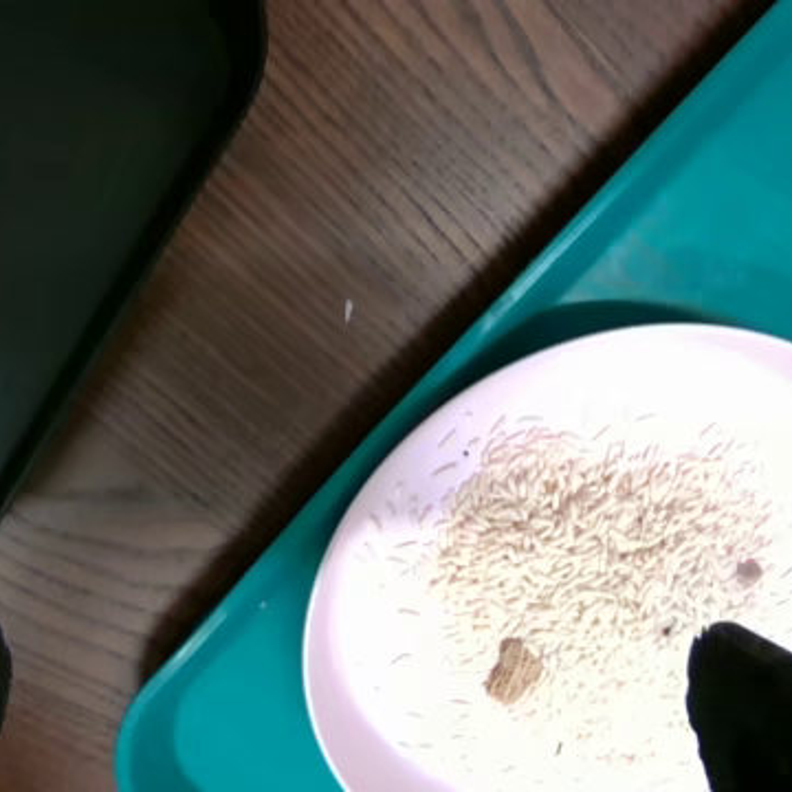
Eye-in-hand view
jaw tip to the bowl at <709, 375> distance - 6 in
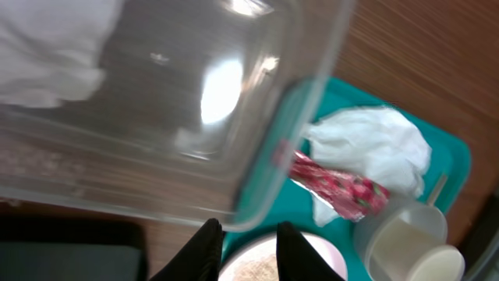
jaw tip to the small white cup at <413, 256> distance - 10 in
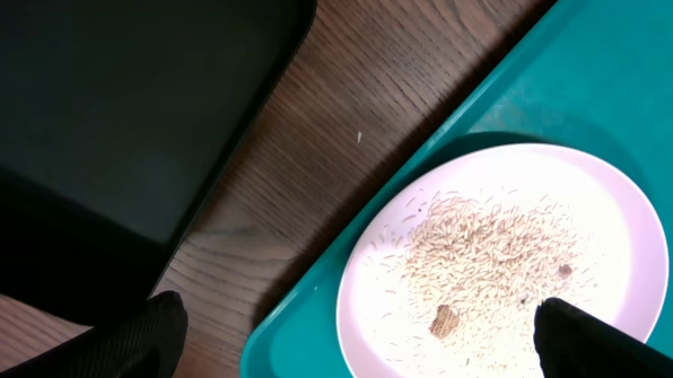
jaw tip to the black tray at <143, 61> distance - 6 in
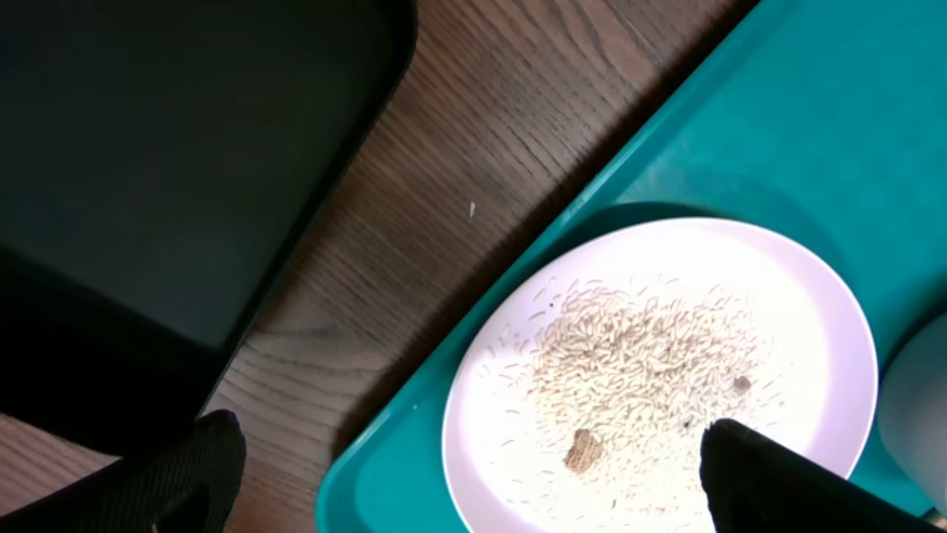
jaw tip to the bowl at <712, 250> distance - 6 in
